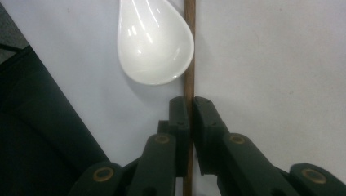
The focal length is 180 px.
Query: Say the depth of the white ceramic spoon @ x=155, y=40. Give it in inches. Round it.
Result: The z-distance from the camera to the white ceramic spoon @ x=155, y=40 is 4 inches.
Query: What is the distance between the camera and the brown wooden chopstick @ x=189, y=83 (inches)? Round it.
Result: In camera coordinates, the brown wooden chopstick @ x=189, y=83 has a depth of 4 inches.
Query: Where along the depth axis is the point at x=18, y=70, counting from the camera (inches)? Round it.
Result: The camera sees the point at x=18, y=70 at a depth of 9 inches.
